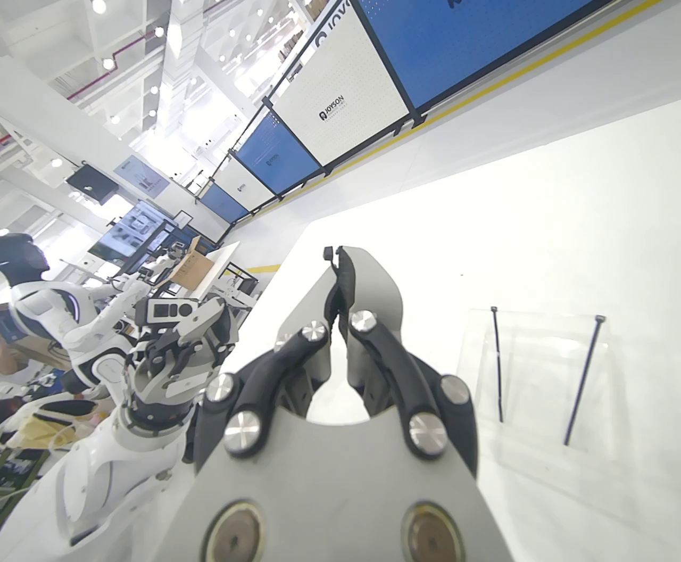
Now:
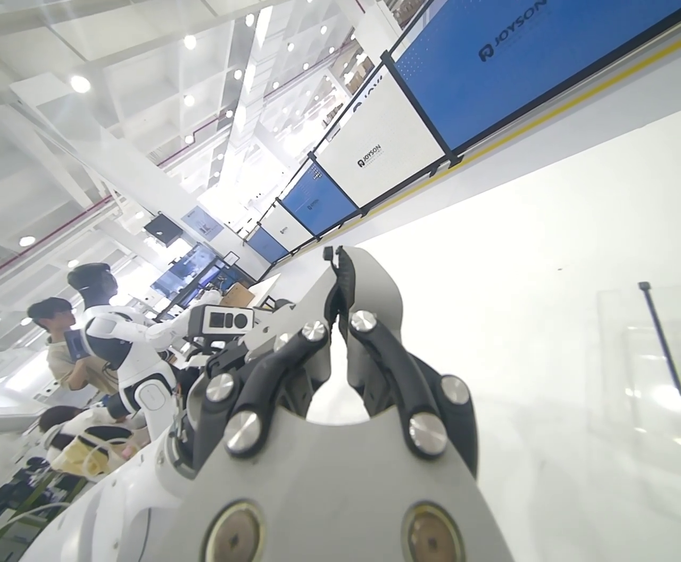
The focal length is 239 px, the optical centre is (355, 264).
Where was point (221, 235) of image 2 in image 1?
[167, 191]
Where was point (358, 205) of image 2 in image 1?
[321, 163]
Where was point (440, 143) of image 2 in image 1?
[404, 99]
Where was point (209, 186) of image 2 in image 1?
[145, 128]
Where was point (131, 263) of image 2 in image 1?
[57, 222]
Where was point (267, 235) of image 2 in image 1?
[223, 193]
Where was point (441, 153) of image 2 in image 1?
[405, 111]
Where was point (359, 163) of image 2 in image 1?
[321, 115]
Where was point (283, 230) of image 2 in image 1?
[241, 187]
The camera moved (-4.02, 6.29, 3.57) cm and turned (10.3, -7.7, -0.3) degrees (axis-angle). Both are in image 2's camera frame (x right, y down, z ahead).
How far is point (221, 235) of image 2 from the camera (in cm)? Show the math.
In image 1: (167, 191)
Lens distortion: small
Corrected for the turn = (167, 191) rotated by (-10.3, 7.7, 0.3) degrees = (220, 239)
Shift in y = 239 - 235 = 4 px, too small to triangulate
Depth ≈ 406.7 cm
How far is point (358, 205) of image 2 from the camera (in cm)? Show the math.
In image 1: (321, 163)
Lens distortion: small
Corrected for the turn = (321, 163) rotated by (-10.3, 7.7, 0.3) degrees = (355, 211)
Shift in y = 211 - 205 = 6 px, too small to triangulate
Depth ≈ 310.7 cm
